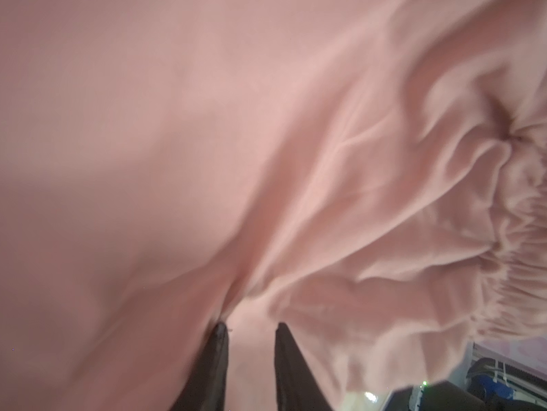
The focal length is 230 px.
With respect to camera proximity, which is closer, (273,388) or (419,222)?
(273,388)

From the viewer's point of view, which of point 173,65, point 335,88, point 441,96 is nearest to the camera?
point 173,65

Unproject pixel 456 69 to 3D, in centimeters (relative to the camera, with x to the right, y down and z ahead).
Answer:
(8.9, -6.3, 12.3)

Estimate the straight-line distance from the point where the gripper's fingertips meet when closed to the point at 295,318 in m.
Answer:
0.04

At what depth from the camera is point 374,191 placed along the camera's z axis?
0.12 m

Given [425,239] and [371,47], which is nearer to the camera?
[371,47]

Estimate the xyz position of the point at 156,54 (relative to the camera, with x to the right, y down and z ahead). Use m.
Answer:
(-0.038, -0.046, 0.071)

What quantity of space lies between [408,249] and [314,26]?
0.372 ft

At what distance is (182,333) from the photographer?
0.291ft

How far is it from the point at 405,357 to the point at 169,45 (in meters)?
0.19

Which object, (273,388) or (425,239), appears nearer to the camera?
(273,388)

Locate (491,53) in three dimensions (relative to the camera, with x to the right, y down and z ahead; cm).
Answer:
(10.7, -7.0, 12.5)

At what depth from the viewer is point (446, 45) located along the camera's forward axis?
11.9cm

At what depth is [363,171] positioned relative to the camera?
0.12 meters

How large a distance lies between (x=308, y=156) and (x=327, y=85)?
29 millimetres

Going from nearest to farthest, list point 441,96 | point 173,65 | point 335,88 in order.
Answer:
1. point 173,65
2. point 335,88
3. point 441,96

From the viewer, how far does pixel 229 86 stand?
83 mm

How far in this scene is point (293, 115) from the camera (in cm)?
9.7

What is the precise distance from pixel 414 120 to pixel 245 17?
9.0cm

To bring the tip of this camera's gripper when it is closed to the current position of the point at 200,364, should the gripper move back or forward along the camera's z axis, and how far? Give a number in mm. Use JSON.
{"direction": "back", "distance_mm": 25}

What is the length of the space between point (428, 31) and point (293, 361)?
0.14 meters

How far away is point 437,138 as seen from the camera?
124mm

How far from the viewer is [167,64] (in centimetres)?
7.3

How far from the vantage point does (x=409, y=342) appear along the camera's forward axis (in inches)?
5.70

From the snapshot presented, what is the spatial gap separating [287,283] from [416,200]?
3.00 inches

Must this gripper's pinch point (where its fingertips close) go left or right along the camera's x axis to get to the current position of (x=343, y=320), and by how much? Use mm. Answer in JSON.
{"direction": "right", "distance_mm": 47}

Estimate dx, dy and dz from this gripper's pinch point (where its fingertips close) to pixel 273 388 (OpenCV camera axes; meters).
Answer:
(0.010, 0.027, 0.011)
